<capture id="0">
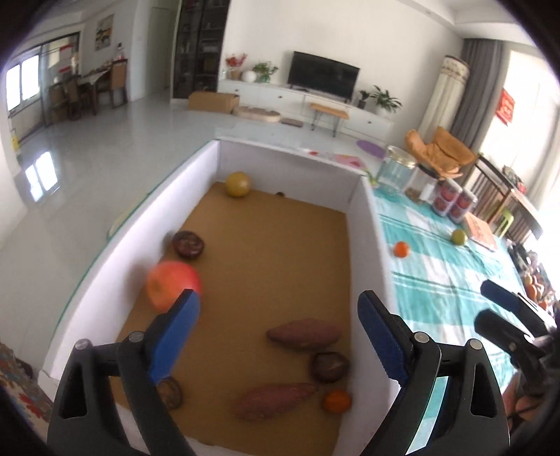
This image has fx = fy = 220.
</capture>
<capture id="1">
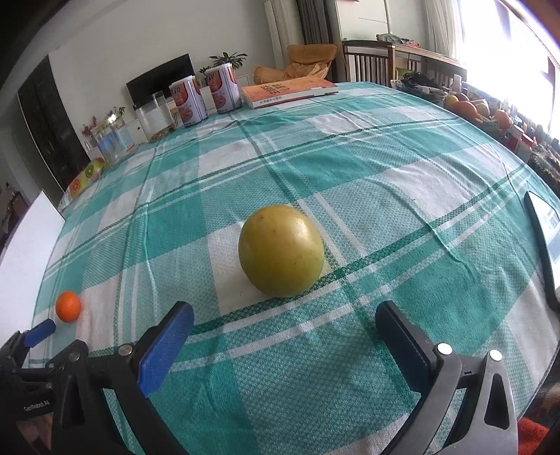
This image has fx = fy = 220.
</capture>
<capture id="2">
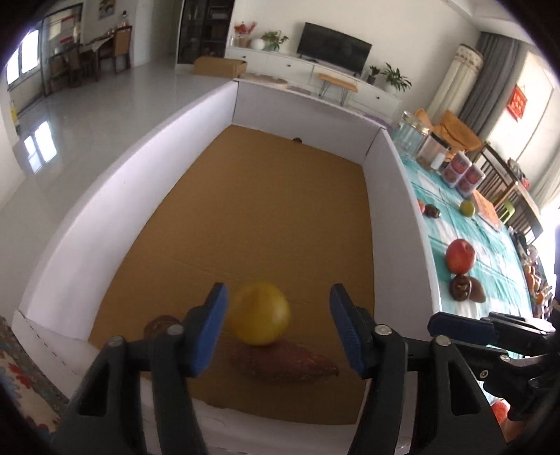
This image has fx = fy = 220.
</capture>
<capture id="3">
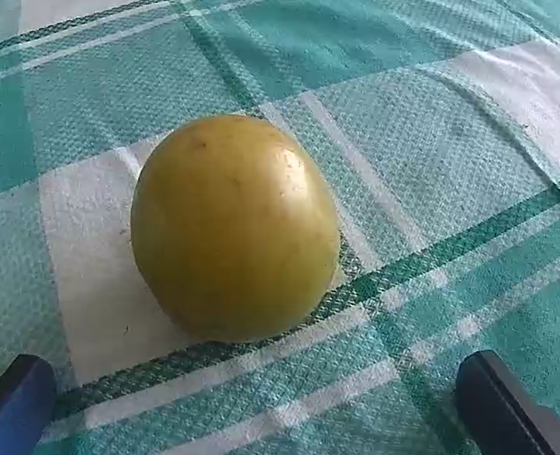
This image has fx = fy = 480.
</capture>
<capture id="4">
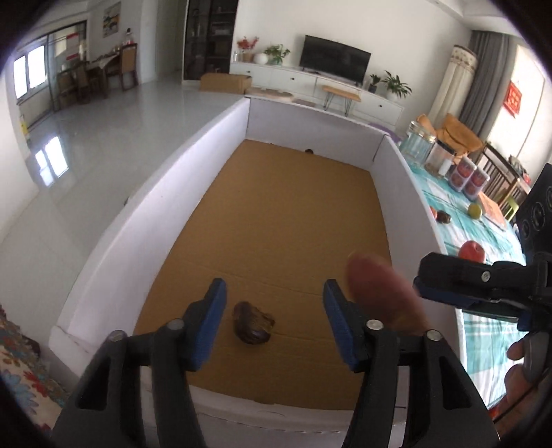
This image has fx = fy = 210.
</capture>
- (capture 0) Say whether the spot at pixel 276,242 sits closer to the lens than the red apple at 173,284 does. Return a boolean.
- false
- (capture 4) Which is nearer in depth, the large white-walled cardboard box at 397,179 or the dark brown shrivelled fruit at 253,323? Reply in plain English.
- Between the large white-walled cardboard box at 397,179 and the dark brown shrivelled fruit at 253,323, the lens is nearest to the dark brown shrivelled fruit.
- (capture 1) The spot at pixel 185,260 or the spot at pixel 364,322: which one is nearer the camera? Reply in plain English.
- Comparing the spot at pixel 185,260 with the spot at pixel 364,322, the nearer to the camera is the spot at pixel 364,322.
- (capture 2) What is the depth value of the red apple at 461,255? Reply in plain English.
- The z-distance from the camera to the red apple at 461,255 is 26.8 cm.
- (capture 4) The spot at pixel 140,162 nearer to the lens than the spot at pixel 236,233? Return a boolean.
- false
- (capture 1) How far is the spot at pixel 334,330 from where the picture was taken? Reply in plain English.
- Looking through the camera, the spot at pixel 334,330 is about 10.9 cm away.
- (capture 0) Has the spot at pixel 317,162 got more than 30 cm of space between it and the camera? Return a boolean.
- true
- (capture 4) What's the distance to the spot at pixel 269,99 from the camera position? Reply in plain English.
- The spot at pixel 269,99 has a depth from the camera of 35.7 cm.
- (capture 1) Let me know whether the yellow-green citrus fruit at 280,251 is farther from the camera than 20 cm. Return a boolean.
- false
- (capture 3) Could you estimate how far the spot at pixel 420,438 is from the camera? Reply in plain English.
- The distance from the camera to the spot at pixel 420,438 is 10.3 cm.
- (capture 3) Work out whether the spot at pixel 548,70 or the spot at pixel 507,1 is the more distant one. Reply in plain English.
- Ranking the spot at pixel 548,70 and the spot at pixel 507,1 by depth, the farther comes out as the spot at pixel 507,1.
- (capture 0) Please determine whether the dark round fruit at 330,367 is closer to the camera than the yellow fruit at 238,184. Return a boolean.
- true
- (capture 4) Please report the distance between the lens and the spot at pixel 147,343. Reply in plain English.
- The camera's distance to the spot at pixel 147,343 comes out to 6.6 cm.
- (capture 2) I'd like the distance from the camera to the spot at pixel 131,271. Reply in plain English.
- The camera's distance to the spot at pixel 131,271 comes out to 18.5 cm.
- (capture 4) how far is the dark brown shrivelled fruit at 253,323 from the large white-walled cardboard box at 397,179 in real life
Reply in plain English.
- The segment joining the large white-walled cardboard box at 397,179 and the dark brown shrivelled fruit at 253,323 has a length of 30.1 cm.
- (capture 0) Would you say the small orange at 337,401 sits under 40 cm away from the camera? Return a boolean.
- true
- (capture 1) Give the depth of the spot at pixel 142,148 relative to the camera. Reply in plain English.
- The camera is separated from the spot at pixel 142,148 by 41.0 cm.
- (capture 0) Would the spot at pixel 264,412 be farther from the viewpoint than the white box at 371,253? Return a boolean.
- false
